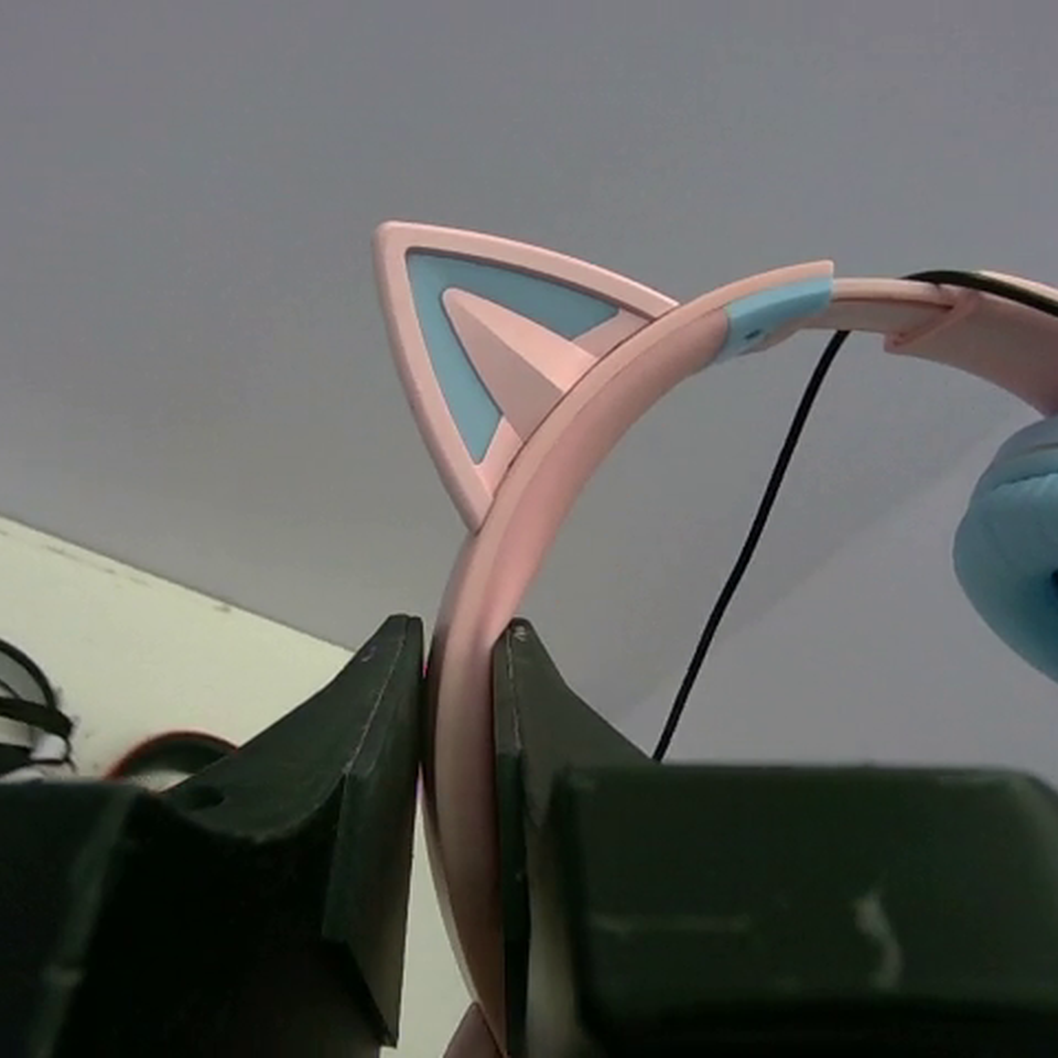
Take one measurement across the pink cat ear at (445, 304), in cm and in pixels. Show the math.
True size: about 3.9 cm
Edge pixels: (377, 244), (556, 401)
Size in pixels = sqrt((556 - 377)^2 + (401 - 244)^2) = 238 px
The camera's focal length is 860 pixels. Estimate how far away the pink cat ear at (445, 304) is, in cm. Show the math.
Distance from the camera = focal length * true size / size in pixels = 860 * 3.9 / 238 = 14.1 cm
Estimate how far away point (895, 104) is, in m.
0.600
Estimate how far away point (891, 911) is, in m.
0.031
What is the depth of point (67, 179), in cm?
55.6
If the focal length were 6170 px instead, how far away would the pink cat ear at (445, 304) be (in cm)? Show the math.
Distance from the camera = focal length * true size / size in pixels = 6170 * 3.9 / 238 = 101.1 cm
